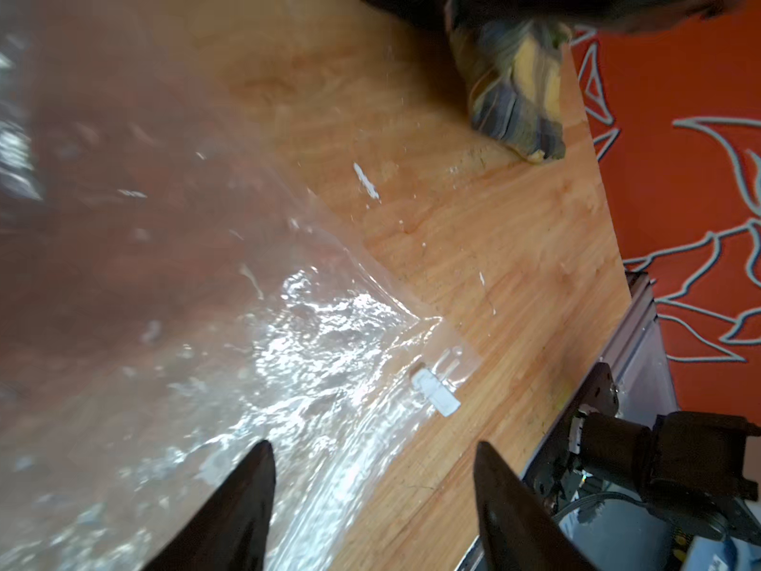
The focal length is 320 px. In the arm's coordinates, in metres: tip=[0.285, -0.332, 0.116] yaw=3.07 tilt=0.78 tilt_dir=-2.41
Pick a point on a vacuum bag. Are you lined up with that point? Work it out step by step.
Vacuum bag: at (205, 296)
Spot straight below the gripper: (264, 381)
Error right in the picture ≈ -0.031 m
Error up in the picture ≈ 0.046 m
Picture right, in the arm's axes = (cos(yaw), sin(yaw)) = (cos(3.07), sin(3.07)) = (-0.997, 0.072)
Picture up, in the arm's axes = (-sin(yaw), cos(yaw)) = (-0.072, -0.997)
Move = error right × picture right + error up × picture up = -0.031 × (-0.997, 0.072) + 0.046 × (-0.072, -0.997) = (0.028, -0.048) m
New position = tip + move = (0.285, -0.332) + (0.028, -0.048) = (0.313, -0.380) m
Length of the move = √(0.028² + (-0.048)²) = 0.056 m
Lined up (within 0.02 m)? 0.056 ≥ 0.02, so no
